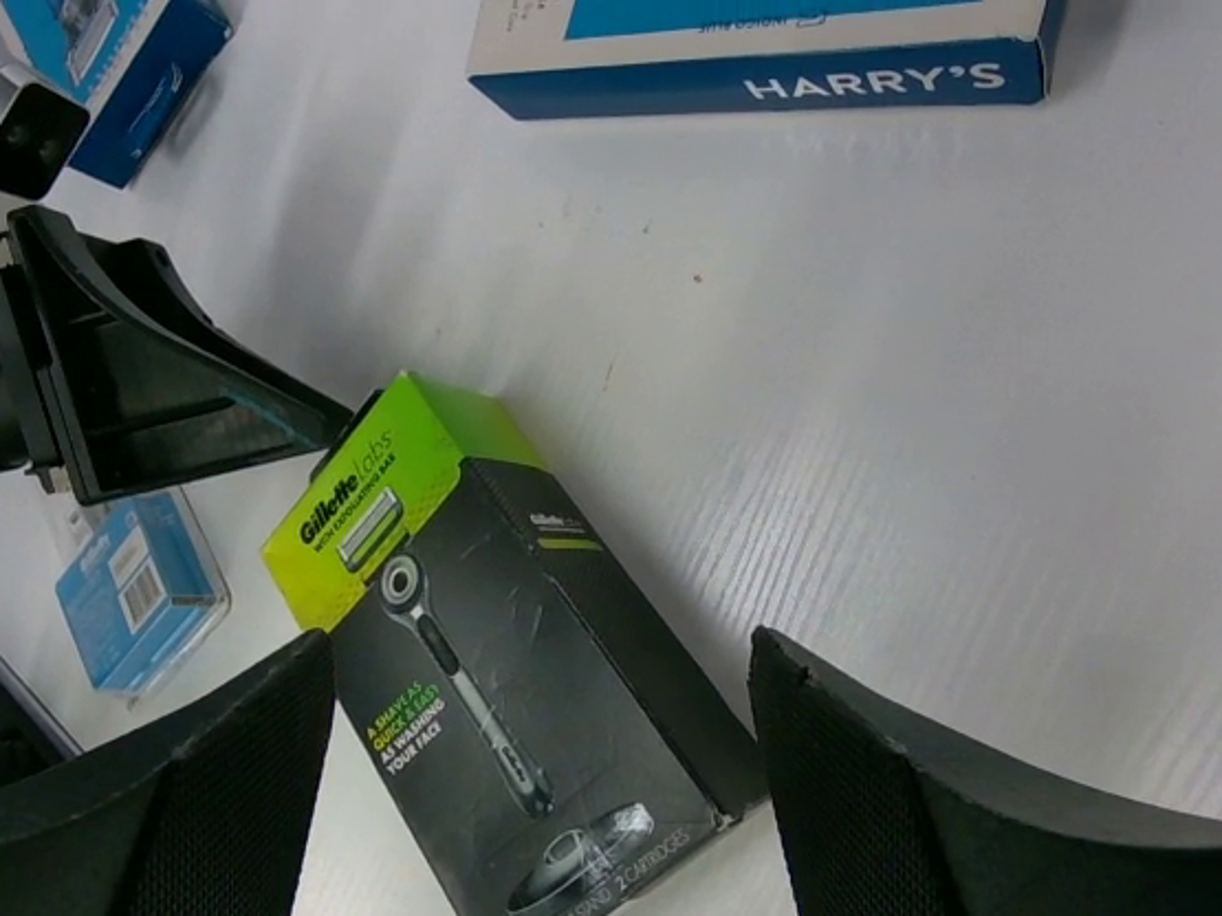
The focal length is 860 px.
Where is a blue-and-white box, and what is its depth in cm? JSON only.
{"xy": [144, 593], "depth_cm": 42.2}
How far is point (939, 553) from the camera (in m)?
0.25
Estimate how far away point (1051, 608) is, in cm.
23.6
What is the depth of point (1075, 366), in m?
0.24
